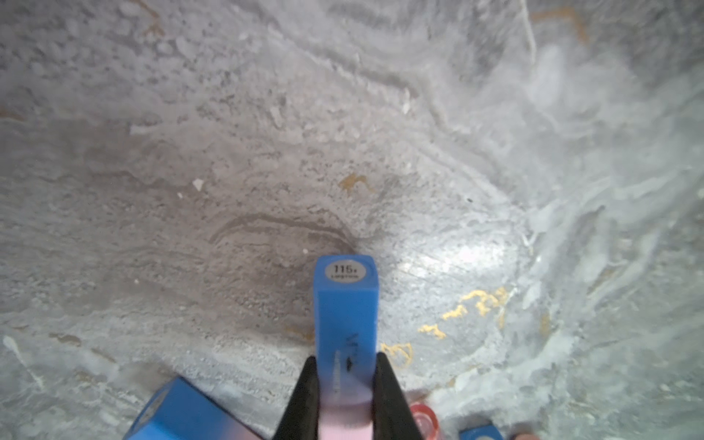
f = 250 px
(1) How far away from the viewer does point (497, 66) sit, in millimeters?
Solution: About 73 mm.
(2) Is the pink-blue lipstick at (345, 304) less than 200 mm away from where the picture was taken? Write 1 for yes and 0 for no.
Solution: 1
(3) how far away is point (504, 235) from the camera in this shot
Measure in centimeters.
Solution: The depth is 9.1 cm.
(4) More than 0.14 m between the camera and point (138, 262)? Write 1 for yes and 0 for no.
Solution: 0
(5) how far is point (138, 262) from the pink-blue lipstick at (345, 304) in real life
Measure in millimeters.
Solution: Straight line: 75 mm.
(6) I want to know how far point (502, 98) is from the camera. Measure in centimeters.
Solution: Approximately 7.5 cm.
